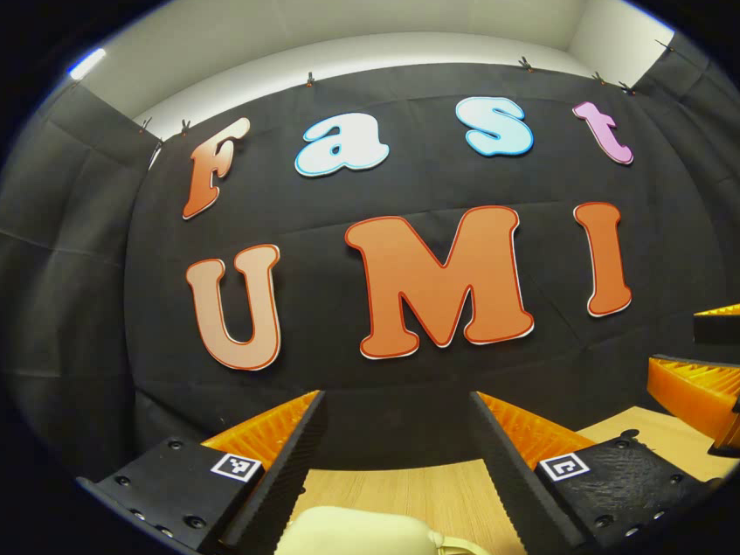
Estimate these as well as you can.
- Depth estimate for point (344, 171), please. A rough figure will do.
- 0.48 m
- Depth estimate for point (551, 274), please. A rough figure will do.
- 0.43 m
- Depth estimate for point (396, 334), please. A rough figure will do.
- 0.45 m
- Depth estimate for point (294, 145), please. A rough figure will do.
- 0.50 m
